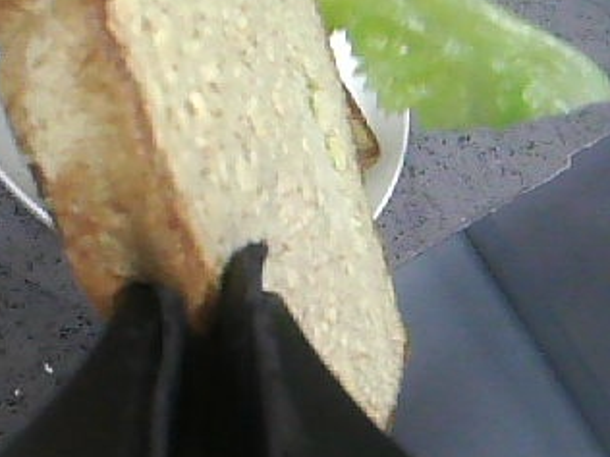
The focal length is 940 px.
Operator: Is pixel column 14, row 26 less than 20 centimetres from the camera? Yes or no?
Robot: yes
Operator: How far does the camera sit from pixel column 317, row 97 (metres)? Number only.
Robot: 0.170
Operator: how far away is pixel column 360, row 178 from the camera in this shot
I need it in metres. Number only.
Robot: 0.185
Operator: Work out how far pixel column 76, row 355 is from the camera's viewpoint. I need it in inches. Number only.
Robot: 11.6
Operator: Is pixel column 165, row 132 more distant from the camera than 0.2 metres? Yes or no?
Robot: no
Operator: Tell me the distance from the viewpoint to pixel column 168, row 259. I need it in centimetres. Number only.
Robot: 11.9
